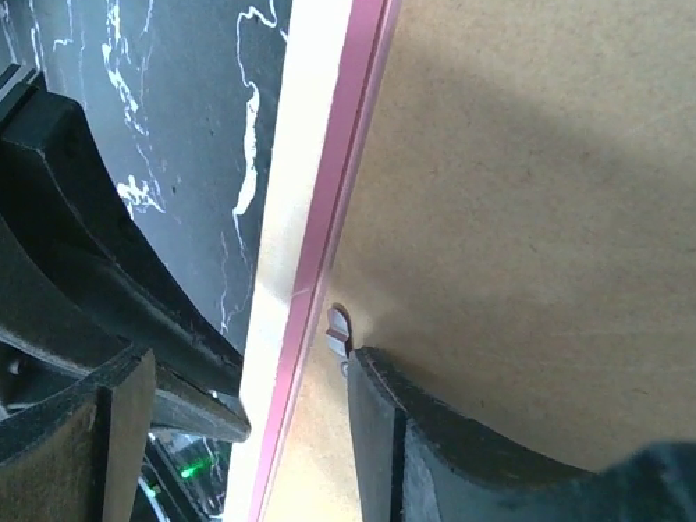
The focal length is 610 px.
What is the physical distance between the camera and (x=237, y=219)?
19.9 centimetres

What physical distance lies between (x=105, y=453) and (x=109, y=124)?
20.1cm

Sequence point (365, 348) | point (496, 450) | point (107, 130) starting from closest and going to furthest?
point (496, 450) → point (365, 348) → point (107, 130)

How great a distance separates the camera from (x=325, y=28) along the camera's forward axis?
0.110 meters

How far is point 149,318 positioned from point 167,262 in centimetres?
9.2

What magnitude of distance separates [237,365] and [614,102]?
0.472 feet

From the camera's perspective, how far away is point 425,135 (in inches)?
4.57

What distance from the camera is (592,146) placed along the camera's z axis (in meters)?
0.096

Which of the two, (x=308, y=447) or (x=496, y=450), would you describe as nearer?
(x=496, y=450)

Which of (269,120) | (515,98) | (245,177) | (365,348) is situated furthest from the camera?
(245,177)

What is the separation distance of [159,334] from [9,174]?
0.064 meters

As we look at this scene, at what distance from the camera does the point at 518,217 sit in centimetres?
10.9

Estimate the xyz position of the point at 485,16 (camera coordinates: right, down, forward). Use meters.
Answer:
(0.021, -0.039, 0.099)

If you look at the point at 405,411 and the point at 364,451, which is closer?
the point at 405,411

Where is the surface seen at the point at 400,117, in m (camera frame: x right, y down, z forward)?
(0.010, -0.027, 0.118)

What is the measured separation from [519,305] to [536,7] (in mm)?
51

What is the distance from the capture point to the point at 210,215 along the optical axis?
0.704 ft

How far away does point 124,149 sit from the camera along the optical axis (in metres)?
0.257

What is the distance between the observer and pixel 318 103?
0.390 feet

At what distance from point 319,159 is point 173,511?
1.312ft

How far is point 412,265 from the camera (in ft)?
0.431

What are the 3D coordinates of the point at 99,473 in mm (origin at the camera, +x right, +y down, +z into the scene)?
(-42, 36, 96)

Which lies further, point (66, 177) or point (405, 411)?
point (66, 177)
